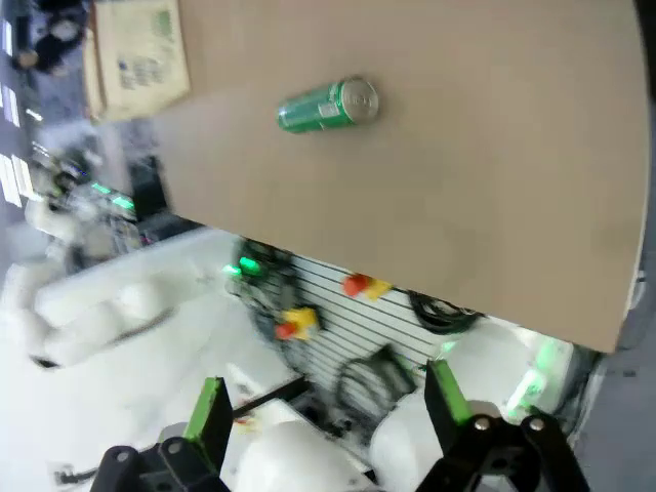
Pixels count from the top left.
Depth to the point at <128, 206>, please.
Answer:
98.1 in.
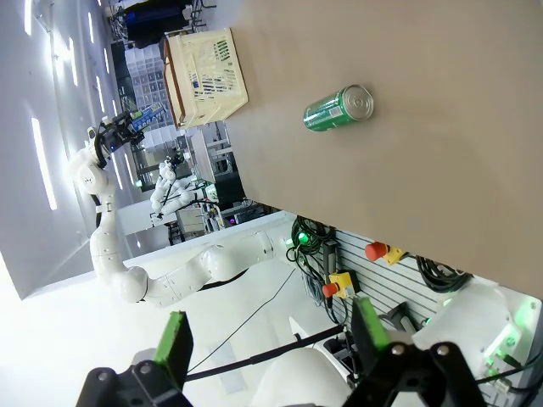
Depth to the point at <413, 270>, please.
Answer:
24.7 in.
